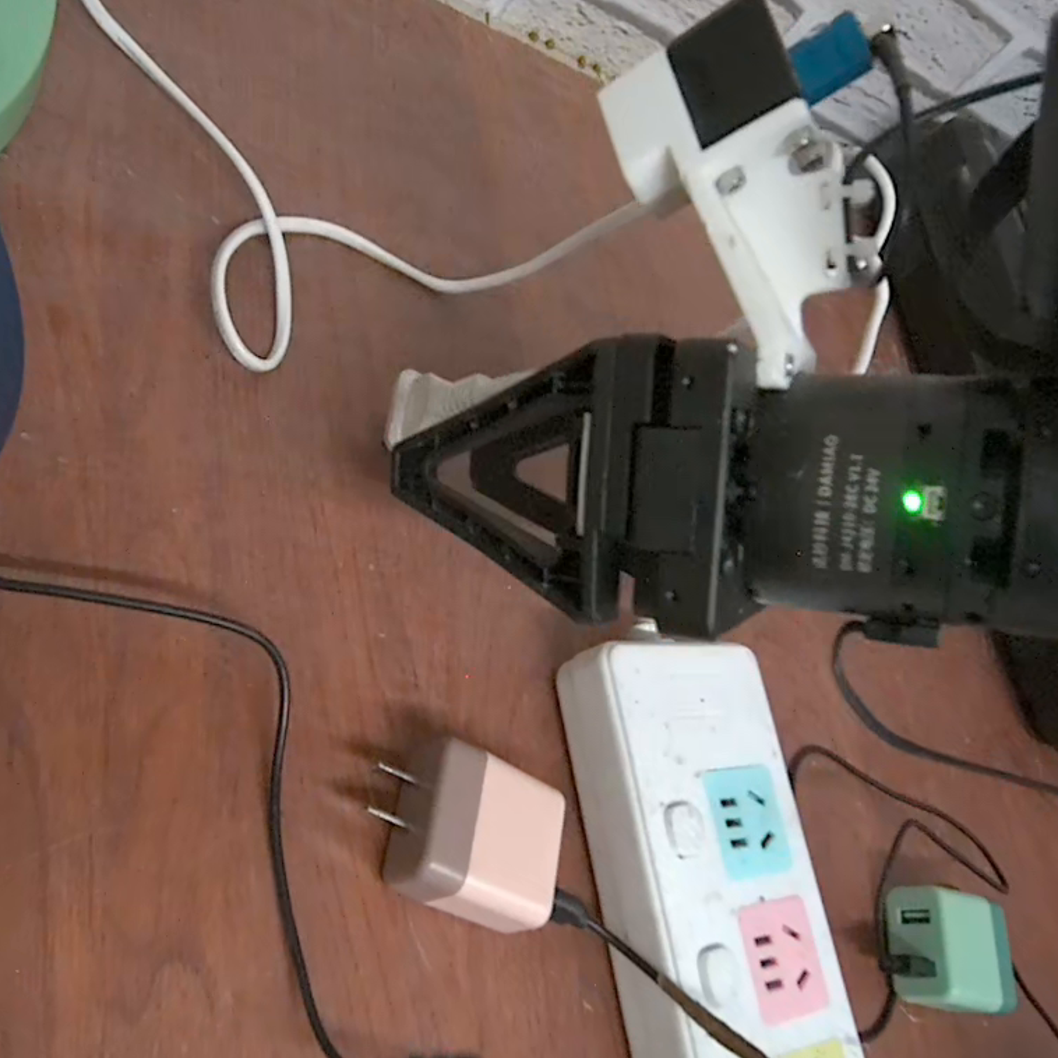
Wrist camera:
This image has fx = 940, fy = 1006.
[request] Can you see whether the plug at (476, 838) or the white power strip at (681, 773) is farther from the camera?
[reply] white power strip
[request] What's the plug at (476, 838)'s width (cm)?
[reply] 5.0
